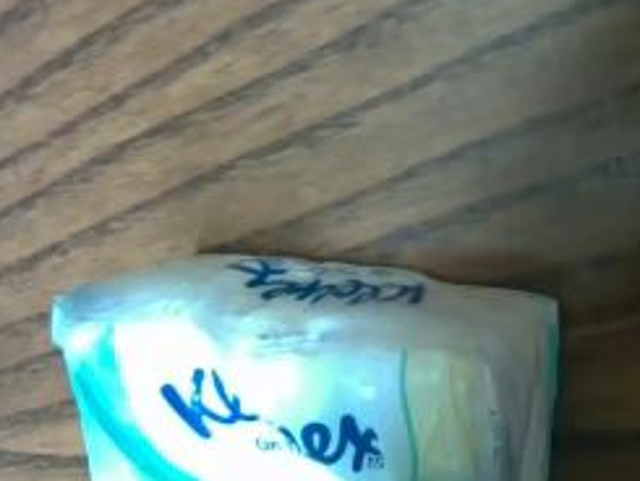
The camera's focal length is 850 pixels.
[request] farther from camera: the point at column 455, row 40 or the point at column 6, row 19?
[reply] The point at column 6, row 19 is deeper.
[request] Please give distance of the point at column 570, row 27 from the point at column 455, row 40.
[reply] It comes to 1.3cm.
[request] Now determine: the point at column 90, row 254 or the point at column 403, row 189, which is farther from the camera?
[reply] Probably the point at column 90, row 254.
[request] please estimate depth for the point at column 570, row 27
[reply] That's 8.4cm.
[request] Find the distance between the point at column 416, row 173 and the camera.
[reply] 9.8cm from the camera.
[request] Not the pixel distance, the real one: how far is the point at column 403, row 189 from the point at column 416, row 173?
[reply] I'd say 0.3cm.
